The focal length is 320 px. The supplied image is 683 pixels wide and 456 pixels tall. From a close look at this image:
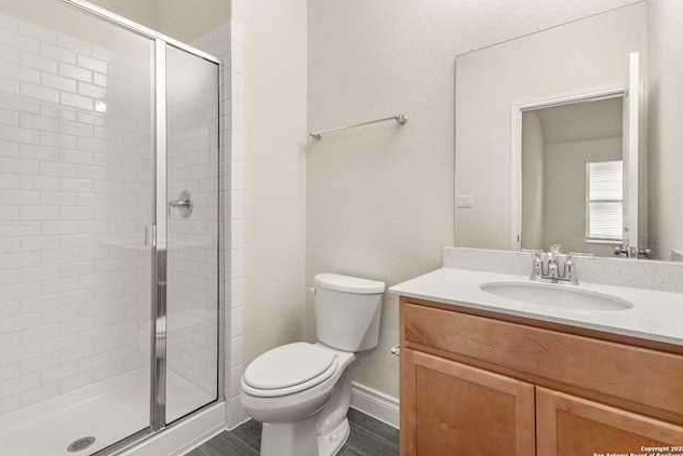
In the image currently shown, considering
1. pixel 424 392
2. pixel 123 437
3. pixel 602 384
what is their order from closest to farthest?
1. pixel 602 384
2. pixel 424 392
3. pixel 123 437

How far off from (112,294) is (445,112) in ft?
7.09

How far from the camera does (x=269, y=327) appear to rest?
1.91 metres

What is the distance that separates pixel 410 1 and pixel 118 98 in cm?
171

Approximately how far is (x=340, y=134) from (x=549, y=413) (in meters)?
1.59

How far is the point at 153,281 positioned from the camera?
162cm

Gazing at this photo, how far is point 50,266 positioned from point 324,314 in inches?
59.9

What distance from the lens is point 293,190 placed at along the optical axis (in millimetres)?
2050

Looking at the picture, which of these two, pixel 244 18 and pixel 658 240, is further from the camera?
pixel 244 18

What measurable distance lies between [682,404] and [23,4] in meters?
2.98

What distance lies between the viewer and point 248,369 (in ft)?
4.44

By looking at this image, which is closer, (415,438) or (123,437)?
(415,438)

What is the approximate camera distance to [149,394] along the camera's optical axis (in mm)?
1592

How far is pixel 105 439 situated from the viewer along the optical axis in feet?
4.74

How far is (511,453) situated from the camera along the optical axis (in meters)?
0.94

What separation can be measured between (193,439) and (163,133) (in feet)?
4.92

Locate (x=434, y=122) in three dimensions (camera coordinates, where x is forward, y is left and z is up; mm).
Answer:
(1575, -454, 512)

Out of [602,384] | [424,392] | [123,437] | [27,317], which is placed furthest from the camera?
[27,317]

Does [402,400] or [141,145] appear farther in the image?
[141,145]

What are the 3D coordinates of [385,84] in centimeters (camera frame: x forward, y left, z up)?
(174, -24, 77)

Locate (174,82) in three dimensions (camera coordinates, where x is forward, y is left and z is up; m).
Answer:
(1.64, 0.85, 0.74)

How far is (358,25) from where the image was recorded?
72.5 inches

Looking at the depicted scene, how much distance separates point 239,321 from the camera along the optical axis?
1.72 metres
